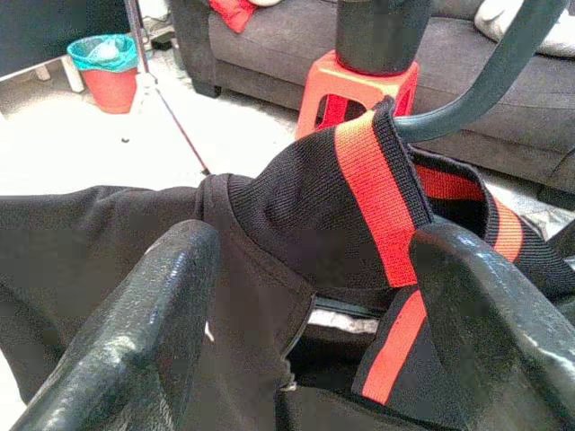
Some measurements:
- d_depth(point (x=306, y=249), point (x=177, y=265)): 0.061 metres.
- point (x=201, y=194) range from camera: 0.143 metres.
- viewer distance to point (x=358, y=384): 0.184 metres.
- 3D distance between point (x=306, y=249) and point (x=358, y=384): 0.095 metres.
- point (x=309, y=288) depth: 0.147 metres.
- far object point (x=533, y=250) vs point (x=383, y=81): Point (x=383, y=81).
